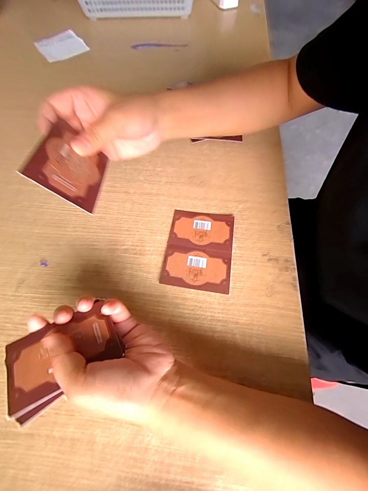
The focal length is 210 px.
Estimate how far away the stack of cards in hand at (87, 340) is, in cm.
17.4
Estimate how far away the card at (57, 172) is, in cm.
18.0
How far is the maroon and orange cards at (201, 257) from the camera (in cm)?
27.4
